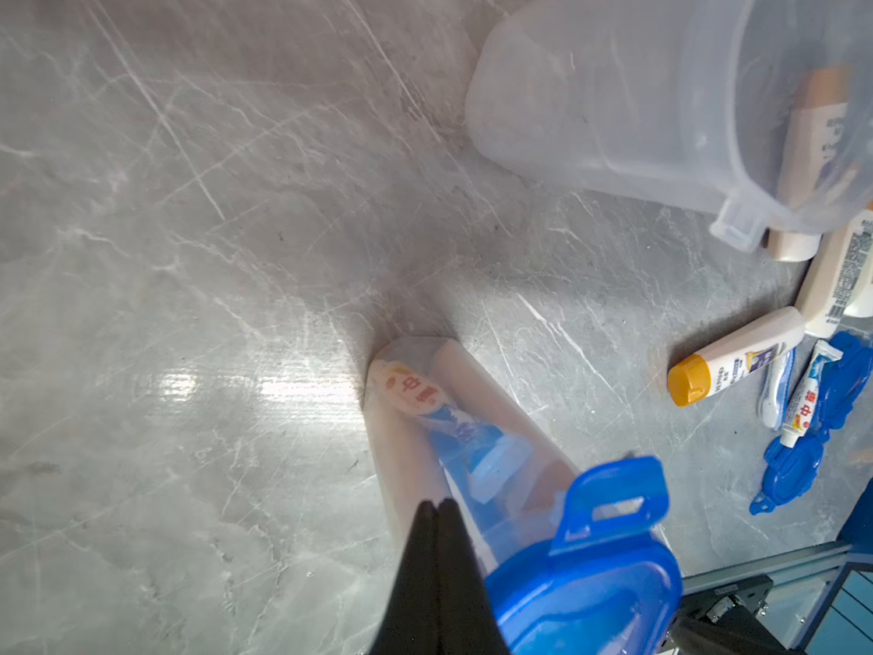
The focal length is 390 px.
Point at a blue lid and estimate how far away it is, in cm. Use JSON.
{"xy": [586, 592], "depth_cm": 10.1}
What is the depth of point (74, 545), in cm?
19.8
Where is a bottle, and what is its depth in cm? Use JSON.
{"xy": [734, 357], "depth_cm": 30.4}
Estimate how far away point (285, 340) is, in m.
0.203
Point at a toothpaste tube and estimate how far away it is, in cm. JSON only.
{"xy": [799, 413], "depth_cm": 39.1}
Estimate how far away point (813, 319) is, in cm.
33.0
